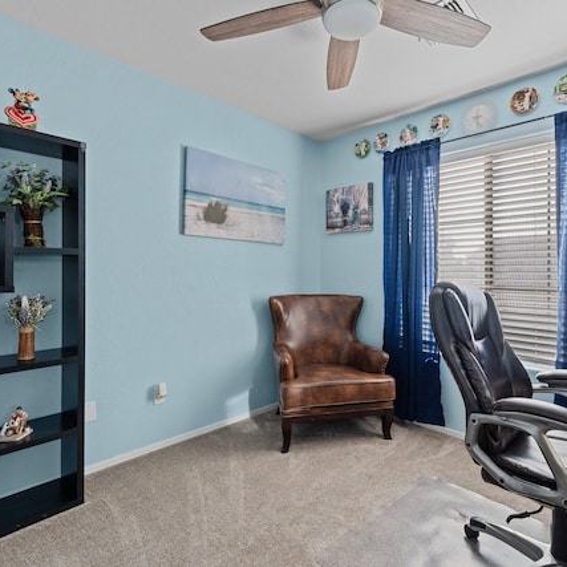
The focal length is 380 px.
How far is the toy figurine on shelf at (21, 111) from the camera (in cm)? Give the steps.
Edges: (27, 90), (27, 129)
Physical span ≈ 18.7 cm
Apparent span = 129 − 90 = 39 px
Distance from the camera = focal length × physical span ÷ apparent span = 380 × 18.7 ÷ 39 = 182.2 cm
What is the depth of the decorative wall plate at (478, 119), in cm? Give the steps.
Edges: (463, 117), (497, 117)
Physical span ≈ 23.8 cm
Apparent span = 497 − 463 = 34 px
Distance from the camera = focal length × physical span ÷ apparent span = 380 × 23.8 ÷ 34 = 266.0 cm
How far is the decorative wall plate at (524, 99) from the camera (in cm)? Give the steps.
Edges: (510, 100), (538, 100)
Physical span ≈ 18.8 cm
Apparent span = 538 − 510 = 28 px
Distance from the camera = focal length × physical span ÷ apparent span = 380 × 18.8 ÷ 28 = 255.1 cm
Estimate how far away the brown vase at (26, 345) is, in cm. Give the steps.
Edges: (26, 325), (26, 361)
Physical span ≈ 17.3 cm
Apparent span = 361 − 325 = 36 px
Distance from the camera = focal length × physical span ÷ apparent span = 380 × 17.3 ÷ 36 = 182.6 cm
